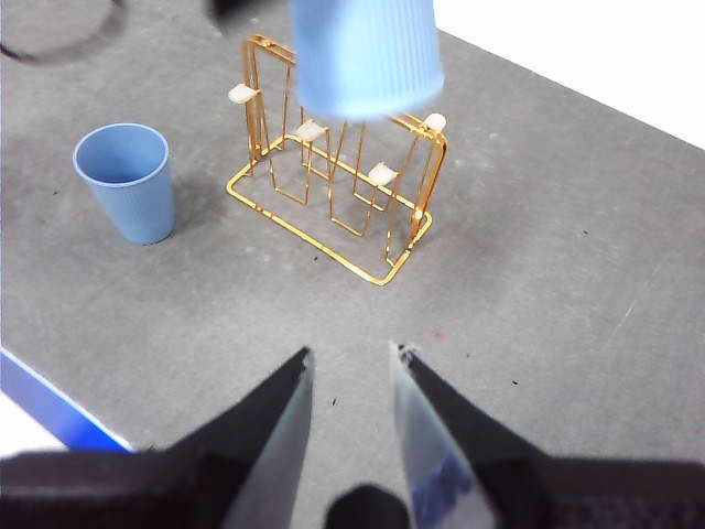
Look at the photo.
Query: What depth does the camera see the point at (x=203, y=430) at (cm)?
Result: ~8.6 centimeters.
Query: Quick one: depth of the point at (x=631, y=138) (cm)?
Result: ~74.8 centimeters.
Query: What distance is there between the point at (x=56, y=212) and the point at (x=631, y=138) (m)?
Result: ~0.775 meters.
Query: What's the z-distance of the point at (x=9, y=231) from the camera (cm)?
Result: ~51.9 centimeters.
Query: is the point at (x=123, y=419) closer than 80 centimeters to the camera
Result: Yes.
